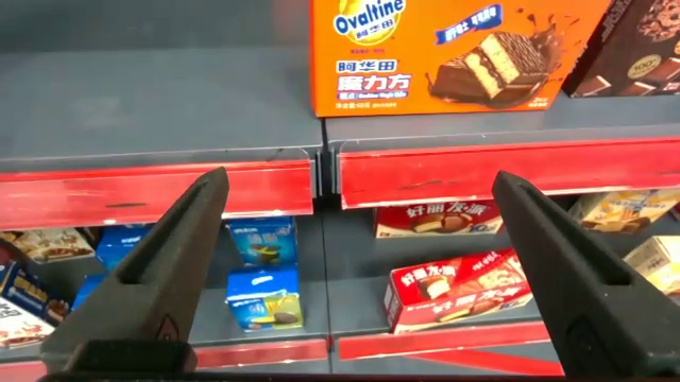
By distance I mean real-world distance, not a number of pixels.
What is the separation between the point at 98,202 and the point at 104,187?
0.012 m

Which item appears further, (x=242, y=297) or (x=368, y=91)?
(x=242, y=297)

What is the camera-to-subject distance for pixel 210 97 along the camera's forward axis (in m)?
0.265

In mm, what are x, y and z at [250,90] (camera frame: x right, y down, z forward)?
(-69, -78, 270)

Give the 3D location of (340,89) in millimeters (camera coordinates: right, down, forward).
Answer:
(1, -67, 229)

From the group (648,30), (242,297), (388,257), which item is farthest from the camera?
(388,257)

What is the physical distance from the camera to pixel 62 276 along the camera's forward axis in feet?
1.723

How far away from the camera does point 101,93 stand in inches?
10.52

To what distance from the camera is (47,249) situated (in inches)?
20.38

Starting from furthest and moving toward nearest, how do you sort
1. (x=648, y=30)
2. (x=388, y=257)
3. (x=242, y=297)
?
(x=388, y=257), (x=242, y=297), (x=648, y=30)

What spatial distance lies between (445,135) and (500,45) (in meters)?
0.064

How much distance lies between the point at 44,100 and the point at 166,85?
3.53 inches

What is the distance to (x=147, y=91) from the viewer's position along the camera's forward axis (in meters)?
0.269

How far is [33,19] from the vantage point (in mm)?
337

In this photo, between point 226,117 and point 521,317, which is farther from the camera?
point 521,317

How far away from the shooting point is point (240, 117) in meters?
0.251

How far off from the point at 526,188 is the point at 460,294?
0.382 meters

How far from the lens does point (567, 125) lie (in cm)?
24.3

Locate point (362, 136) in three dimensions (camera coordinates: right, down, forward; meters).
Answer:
(0.017, -0.037, 0.239)

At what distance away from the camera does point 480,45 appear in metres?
0.212

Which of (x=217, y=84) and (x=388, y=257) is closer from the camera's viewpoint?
(x=217, y=84)

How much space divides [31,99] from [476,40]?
1.062ft

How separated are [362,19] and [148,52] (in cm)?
21.0
